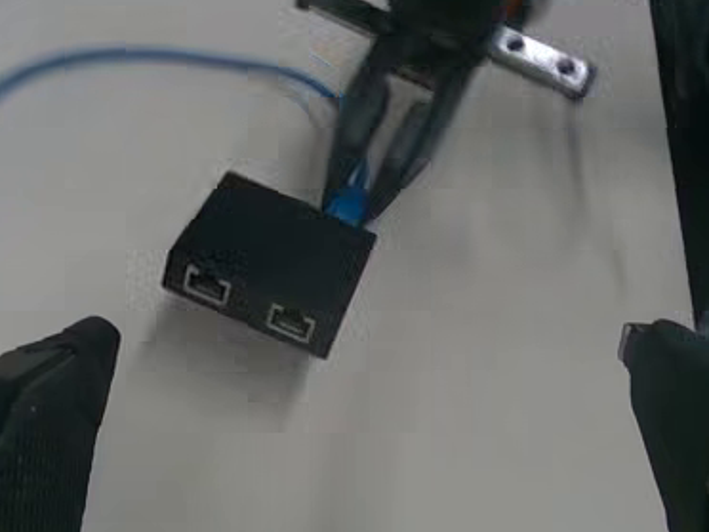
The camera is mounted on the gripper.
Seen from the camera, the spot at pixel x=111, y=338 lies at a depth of 100 mm.
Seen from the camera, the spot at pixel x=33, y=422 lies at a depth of 71 mm.
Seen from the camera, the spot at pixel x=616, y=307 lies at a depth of 327 mm.
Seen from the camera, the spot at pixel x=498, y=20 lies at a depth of 274 mm.
